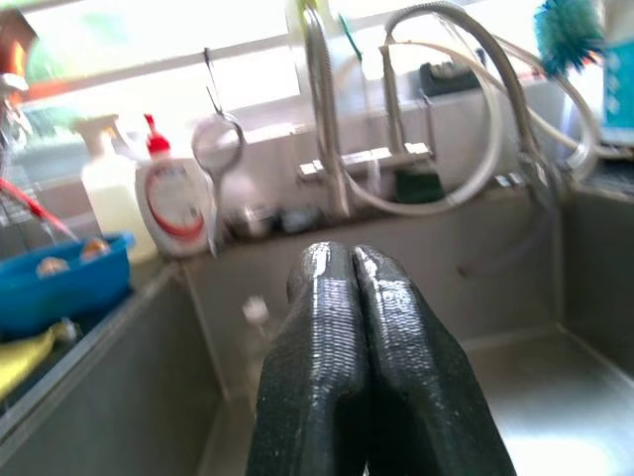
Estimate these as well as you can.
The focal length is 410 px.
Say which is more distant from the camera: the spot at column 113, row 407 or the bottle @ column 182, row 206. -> The bottle @ column 182, row 206.
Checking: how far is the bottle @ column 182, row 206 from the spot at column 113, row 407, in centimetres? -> Approx. 25.9 centimetres.
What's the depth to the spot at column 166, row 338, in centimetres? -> Approx. 44.6 centimetres.
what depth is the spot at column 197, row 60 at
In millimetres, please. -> Approx. 540 millimetres.
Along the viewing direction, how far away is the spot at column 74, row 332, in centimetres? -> Approx. 34.6 centimetres.
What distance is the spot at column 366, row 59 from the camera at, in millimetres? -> Approx. 497 millimetres.
